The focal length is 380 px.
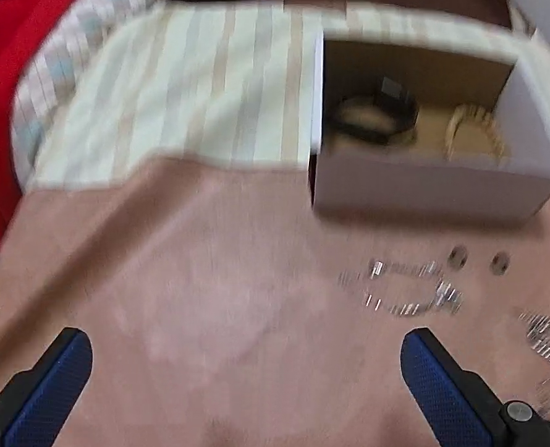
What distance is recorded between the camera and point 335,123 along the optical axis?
295 mm

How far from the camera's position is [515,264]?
245 mm

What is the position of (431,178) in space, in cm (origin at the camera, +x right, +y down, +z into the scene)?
(9.8, -2.8, 22.2)

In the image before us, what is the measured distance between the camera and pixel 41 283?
0.763 feet

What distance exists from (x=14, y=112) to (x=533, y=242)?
19.44 inches

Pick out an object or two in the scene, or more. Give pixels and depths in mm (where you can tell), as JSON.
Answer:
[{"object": "chain bracelet", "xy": [408, 292]}, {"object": "box", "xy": [427, 190], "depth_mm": 236}, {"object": "striped cloth", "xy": [192, 91], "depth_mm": 331}]

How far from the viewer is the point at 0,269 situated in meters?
0.259

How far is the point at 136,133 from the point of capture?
31.1 centimetres

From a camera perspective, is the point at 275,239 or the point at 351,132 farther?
the point at 351,132

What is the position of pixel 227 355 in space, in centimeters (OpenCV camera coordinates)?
(-2.9, 8.4, 22.8)

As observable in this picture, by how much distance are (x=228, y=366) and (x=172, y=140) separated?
17.7cm

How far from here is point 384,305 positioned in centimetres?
23.9

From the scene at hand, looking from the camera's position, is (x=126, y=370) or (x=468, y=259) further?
(x=468, y=259)

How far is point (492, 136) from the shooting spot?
29.5cm

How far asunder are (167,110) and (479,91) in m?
0.281

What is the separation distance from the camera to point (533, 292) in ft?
0.768

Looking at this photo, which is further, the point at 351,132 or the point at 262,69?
the point at 262,69

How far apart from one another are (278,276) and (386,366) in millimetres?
93
